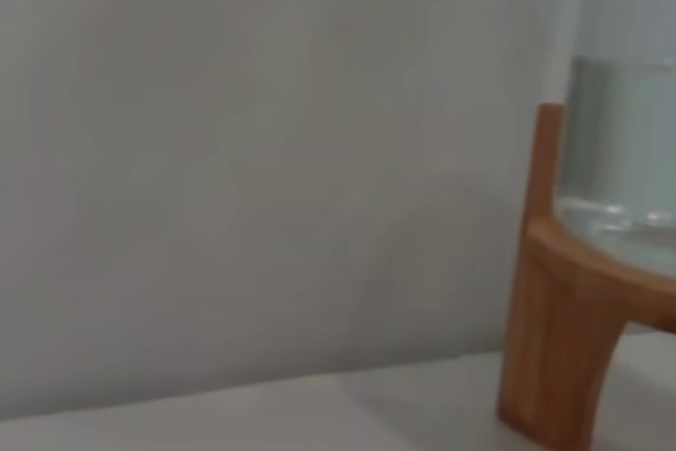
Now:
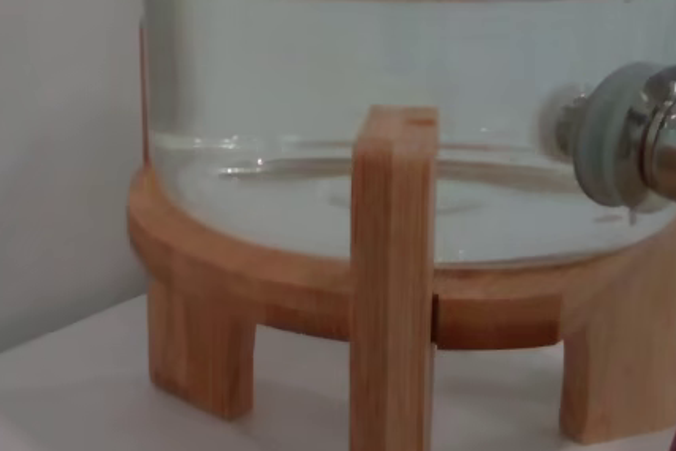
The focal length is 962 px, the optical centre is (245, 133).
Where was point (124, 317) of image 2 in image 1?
[468, 367]
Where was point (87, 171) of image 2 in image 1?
[456, 236]
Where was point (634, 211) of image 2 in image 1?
out of view
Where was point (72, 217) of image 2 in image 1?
[437, 272]
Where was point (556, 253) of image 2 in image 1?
out of view
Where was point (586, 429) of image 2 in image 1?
out of view
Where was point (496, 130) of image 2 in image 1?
out of view
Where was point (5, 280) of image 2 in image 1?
[378, 311]
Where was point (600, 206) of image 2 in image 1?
out of view
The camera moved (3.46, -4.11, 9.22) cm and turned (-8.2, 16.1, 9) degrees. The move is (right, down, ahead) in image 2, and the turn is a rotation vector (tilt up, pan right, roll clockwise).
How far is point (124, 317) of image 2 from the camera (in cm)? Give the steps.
In image 1: (468, 367)
Lens distortion: small
Without the rotation = (468, 367) rotated by (8.2, -16.1, -9) degrees = (214, 205)
Parallax in y = 205 − 317 = -112 px
Pixels from centre = 205 − 133 = 72 px
Depth = (focal length × move down − pixels from centre × move ahead) / parallax = (962 × (-4.11) − 72 × 9.22) / (-112) = (-3953.82 − 663.84) / (-112) = -4617.66 / (-112) = 41.2 cm
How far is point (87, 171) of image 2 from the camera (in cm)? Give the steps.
In image 1: (456, 236)
Lens distortion: small
Without the rotation = (456, 236) rotated by (8.2, -16.1, -9) degrees = (185, 84)
Parallax in x = 185 − 87 = 98 px
Pixels from centre = 185 − 245 = -60 px
Depth = (focal length × move right − pixels from centre × move ahead) / parallax = (962 × 3.46 − (-60) × 9.22) / 98 = (3328.52 − (-553.2)) / 98 = 3881.72 / 98 = 39.6 cm
